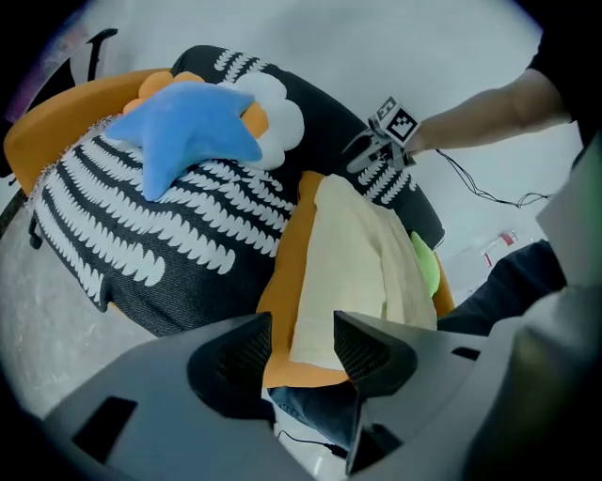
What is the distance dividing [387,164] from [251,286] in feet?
1.935

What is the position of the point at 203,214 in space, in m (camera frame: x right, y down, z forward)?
(-0.156, -0.041, 0.201)

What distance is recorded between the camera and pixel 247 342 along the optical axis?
6.4cm

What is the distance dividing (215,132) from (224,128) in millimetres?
21

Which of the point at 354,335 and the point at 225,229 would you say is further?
the point at 225,229

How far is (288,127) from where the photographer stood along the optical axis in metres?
0.354

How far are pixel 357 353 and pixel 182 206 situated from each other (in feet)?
0.885

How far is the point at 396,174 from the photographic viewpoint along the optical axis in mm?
468

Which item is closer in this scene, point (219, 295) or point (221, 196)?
point (219, 295)

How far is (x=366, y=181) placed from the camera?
49.5cm

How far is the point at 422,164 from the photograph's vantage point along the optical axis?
1.494 ft

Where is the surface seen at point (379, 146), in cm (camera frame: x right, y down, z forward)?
(17.0, -20.4, 25.1)

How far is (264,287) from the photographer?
0.224 metres

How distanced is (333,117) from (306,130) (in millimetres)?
101

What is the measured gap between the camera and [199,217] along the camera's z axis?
0.638 ft

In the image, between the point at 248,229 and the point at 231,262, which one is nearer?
the point at 231,262

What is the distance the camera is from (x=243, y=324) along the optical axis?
0.228 feet

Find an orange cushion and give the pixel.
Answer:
(280,283)
